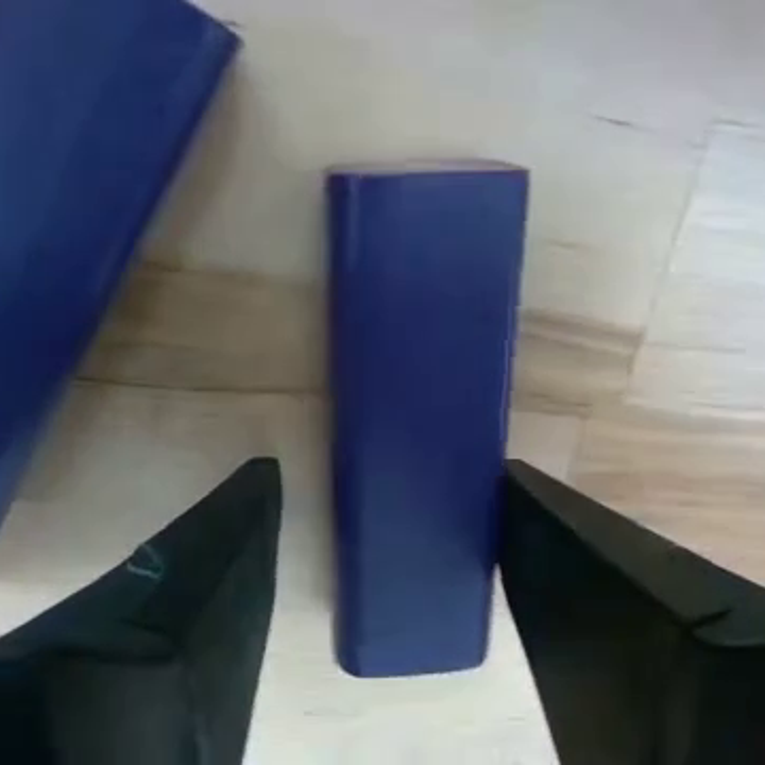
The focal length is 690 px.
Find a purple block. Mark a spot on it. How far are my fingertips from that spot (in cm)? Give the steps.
Where the fingertips would meet: at (401, 496), depth ~ 10.9 cm
Purple block: at (430, 215), depth ~ 8.2 cm
Ahead = object depth - fingertip depth = 8.2 - 10.9 = -2.7 cm
Right of the fingertips ~ 0.1 cm
Down from the fingertips ~ -3.8 cm
Straight-line distance = sqrt(ahead**2 + right**2 + down**2) = sqrt((-2.7)**2 + 0.1**2 + (-3.8)**2) = 4.7 cm
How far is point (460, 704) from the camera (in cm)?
13.1
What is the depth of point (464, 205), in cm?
8.2
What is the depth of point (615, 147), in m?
0.096
